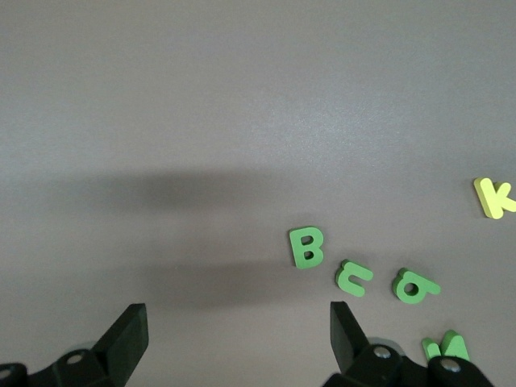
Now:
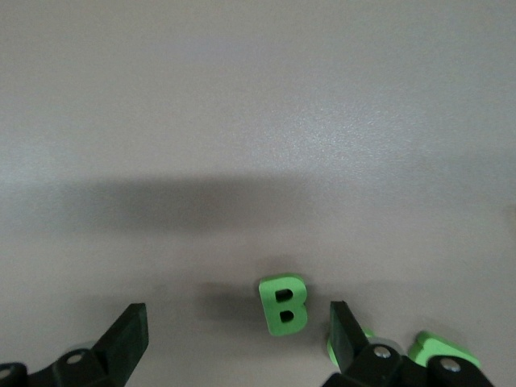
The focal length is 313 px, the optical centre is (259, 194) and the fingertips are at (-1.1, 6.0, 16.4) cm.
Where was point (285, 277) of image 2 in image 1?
[308, 227]
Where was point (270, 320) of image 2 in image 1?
[297, 257]
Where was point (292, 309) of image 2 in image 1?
[312, 250]
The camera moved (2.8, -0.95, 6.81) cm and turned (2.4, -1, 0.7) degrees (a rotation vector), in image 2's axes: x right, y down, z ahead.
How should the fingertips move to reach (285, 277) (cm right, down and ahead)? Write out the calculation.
In image 1: (308, 227)
Lens distortion: small
With the camera's turn undone = (308, 227) rotated by (-2.4, 1, -0.7) degrees = (314, 240)
Disparity in y = 240 − 277 = -37 px
Pixels from centre = 240 − 194 = 46 px
Depth = (focal length × move down − pixels from centre × move ahead) ÷ disparity = (313 × (-0.95) − 46 × 6.81) ÷ (-37) = (-297.35 − 313.26) ÷ (-37) = -610.61 ÷ (-37) = 16.5 cm
Right of the camera = (x − centre x) × depth ÷ focal length = (285 − 259) × 16.5 ÷ 313 = 1.4 cm
Down from the camera = (y − centre y) × depth ÷ focal length = (277 − 194) × 16.5 ÷ 313 = 4.4 cm
Offset = (right, down, depth) − fingertips = (1.4, 4.4, 16.5) − (-1.1, 6.0, 16.4) = (2.5, -1.6, 0.1) cm
Between the fingers? maybe
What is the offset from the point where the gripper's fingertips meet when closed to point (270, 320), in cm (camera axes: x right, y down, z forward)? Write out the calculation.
In image 1: (297, 257)
Lens distortion: small
With the camera's turn undone = (297, 257) rotated by (-2.4, 1, -0.7) degrees = (304, 270)
Disparity in y = 270 − 320 = -50 px
Pixels from centre = 270 − 194 = 76 px
Depth = (focal length × move down − pixels from centre × move ahead) ÷ disparity = (313 × (-0.95) − 76 × 6.81) ÷ (-50) = (-297.35 − 517.56) ÷ (-50) = -814.91 ÷ (-50) = 16.3 cm
Right of the camera = (x − centre x) × depth ÷ focal length = (270 − 259) × 16.3 ÷ 313 = 0.6 cm
Down from the camera = (y − centre y) × depth ÷ focal length = (320 − 194) × 16.3 ÷ 313 = 6.6 cm
Offset = (right, down, depth) − fingertips = (0.6, 6.6, 16.3) − (-1.1, 6.0, 16.4) = (1.7, 0.6, -0.1) cm
Between the fingers? yes
